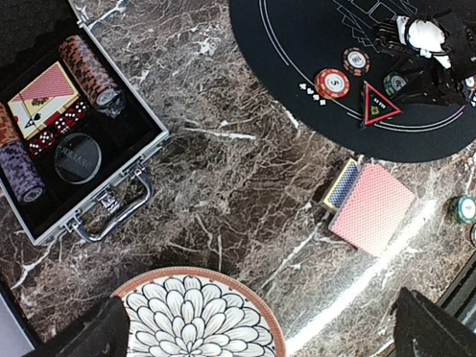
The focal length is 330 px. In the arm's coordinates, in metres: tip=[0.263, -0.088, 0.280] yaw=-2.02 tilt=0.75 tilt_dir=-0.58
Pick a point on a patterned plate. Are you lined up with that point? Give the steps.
Patterned plate: pixel (197, 321)
Where the gripper would land if it went straight down: (229, 269)
Offset right in the image ~ -0.036 m
Offset up in the image ~ -0.059 m
Image right, in the arm's axes = (cos(yaw), sin(yaw)) = (cos(-2.02), sin(-2.02)) = (-0.434, -0.901)
Image up, in the arm's axes = (-sin(yaw), cos(yaw)) = (0.901, -0.434)
Move = offset right * image right + offset up * image up = -0.036 * (-0.434, -0.901) + (-0.059) * (0.901, -0.434) = (-0.038, 0.058) m
Goal = tip + move = (0.263, -0.088) + (-0.038, 0.058) = (0.225, -0.030) m
Distance to move = sqrt((-0.038)**2 + 0.058**2) = 0.069 m
Lined up (within 0.02 m)? 0.069 >= 0.02, so no
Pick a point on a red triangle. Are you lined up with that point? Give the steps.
Red triangle: pixel (380, 100)
Where the gripper would land if it went straight down: (229, 269)
Offset right in the image ~ 0.199 m
Offset up in the image ~ 0.207 m
Image right, in the arm's axes = (cos(yaw), sin(yaw)) = (cos(-2.02), sin(-2.02)) = (-0.434, -0.901)
Image up, in the arm's axes = (-sin(yaw), cos(yaw)) = (0.901, -0.434)
Move = offset right * image right + offset up * image up = 0.199 * (-0.434, -0.901) + 0.207 * (0.901, -0.434) = (0.100, -0.269) m
Goal = tip + move = (0.263, -0.088) + (0.100, -0.269) = (0.363, -0.357) m
Distance to move = sqrt(0.100**2 + (-0.269)**2) = 0.287 m
Lined up (within 0.02 m)? 0.287 >= 0.02, so no
